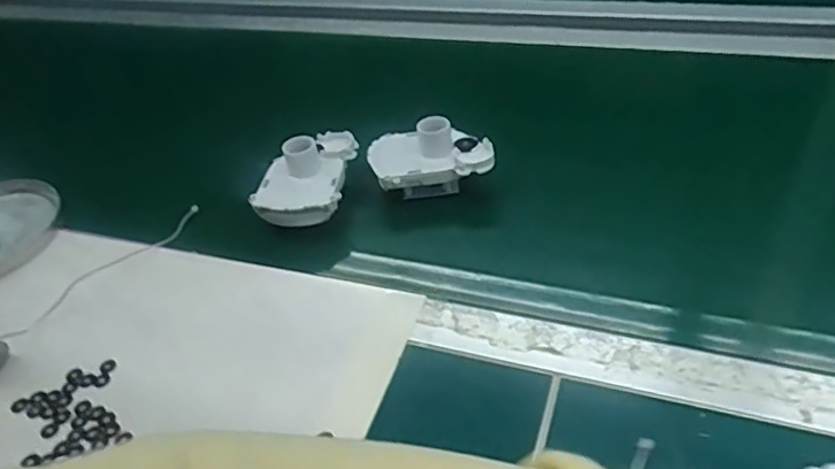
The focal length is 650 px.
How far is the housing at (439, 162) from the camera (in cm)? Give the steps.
Opposite edges: (366, 158), (495, 159)
Real size: about 11.1 cm
Size in pixels = sqrt((495 - 366)^2 + (159 - 158)^2) = 129 px
Depth = focal length * real size / size in pixels = 650 * 11.1 / 129 = 55.9 cm
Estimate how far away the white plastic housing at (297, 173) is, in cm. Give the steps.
Opposite edges: (254, 211), (352, 134)
Real size: about 10.7 cm
Size in pixels = sqrt((352 - 254)^2 + (211 - 134)^2) = 125 px
Depth = focal length * real size / size in pixels = 650 * 10.7 / 125 = 55.6 cm
